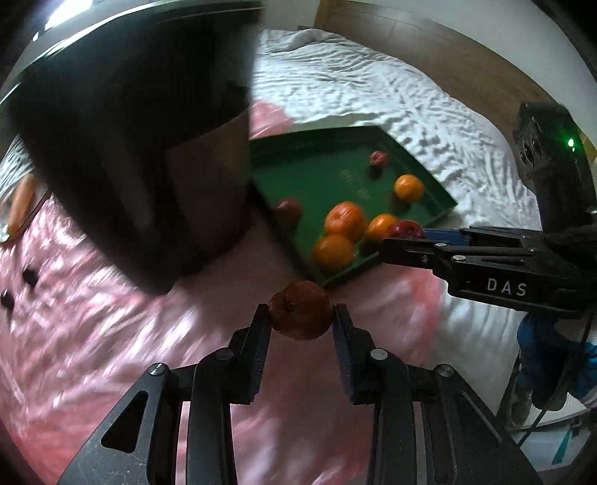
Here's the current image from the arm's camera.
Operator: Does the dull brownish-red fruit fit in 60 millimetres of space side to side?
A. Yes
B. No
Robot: A.
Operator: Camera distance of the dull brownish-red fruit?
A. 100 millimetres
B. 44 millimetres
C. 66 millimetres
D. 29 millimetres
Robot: A.
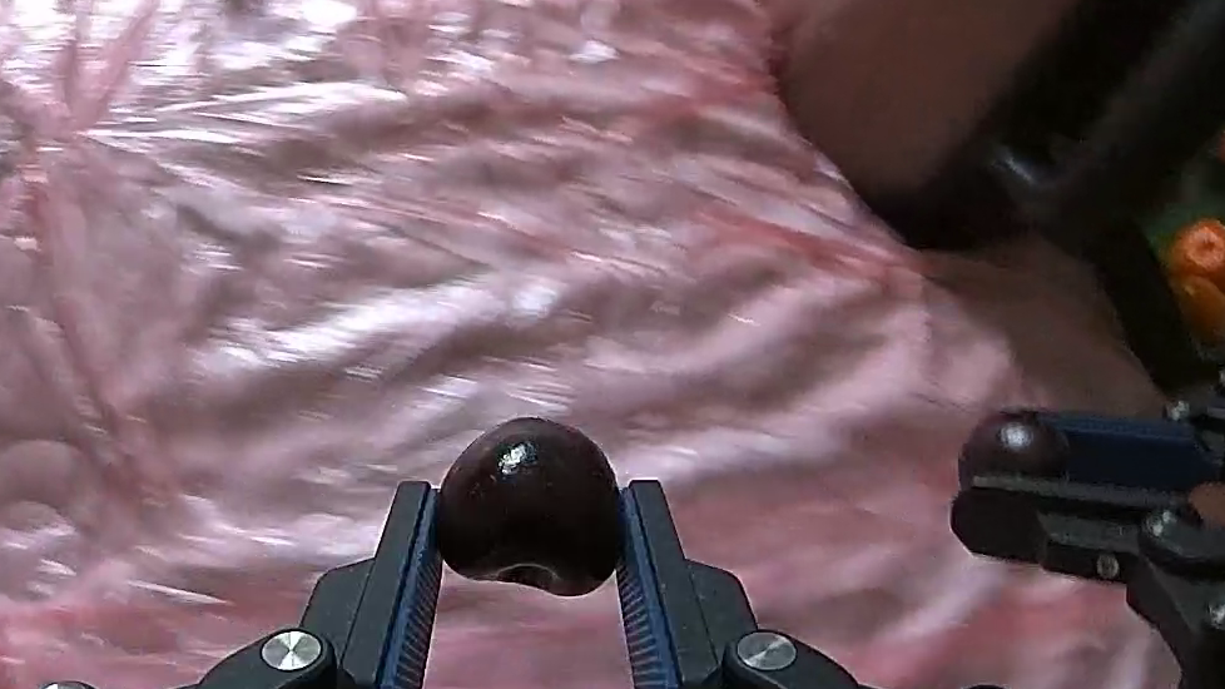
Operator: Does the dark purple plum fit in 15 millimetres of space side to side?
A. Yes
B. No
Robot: B.
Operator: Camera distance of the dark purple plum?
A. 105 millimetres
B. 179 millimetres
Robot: A.
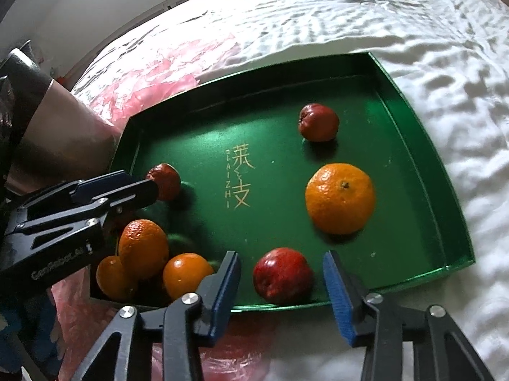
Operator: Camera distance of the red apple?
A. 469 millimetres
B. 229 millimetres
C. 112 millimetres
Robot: C.
